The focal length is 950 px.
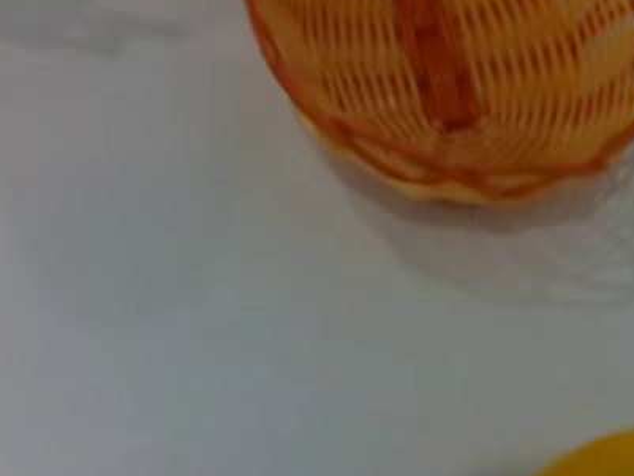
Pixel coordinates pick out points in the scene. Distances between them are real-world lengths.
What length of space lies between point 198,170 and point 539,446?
0.437 ft

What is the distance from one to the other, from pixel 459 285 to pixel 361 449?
2.25 inches

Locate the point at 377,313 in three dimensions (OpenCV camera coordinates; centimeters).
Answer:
(1.7, 2.2, 27.1)

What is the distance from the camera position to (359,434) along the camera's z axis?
0.251 meters

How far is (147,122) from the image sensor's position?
315mm

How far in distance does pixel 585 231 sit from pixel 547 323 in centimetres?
3.3

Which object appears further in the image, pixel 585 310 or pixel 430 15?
pixel 430 15

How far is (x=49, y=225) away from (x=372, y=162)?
0.106 meters

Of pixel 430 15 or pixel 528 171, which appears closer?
pixel 528 171

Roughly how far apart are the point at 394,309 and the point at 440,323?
13 mm

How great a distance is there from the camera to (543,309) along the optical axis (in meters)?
0.269

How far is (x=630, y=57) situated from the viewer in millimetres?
287

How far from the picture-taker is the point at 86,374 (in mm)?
265

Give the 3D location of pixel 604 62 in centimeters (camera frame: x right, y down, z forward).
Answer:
(8.5, -5.2, 29.4)

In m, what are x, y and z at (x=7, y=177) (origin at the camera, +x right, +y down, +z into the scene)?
(-0.099, -0.019, 0.305)

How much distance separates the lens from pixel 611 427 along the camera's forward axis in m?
0.249

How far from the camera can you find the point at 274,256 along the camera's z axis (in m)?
0.283

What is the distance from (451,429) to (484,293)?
0.043 m

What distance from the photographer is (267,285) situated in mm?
278

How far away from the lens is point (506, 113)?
30.0 cm

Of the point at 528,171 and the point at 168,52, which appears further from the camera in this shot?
the point at 168,52
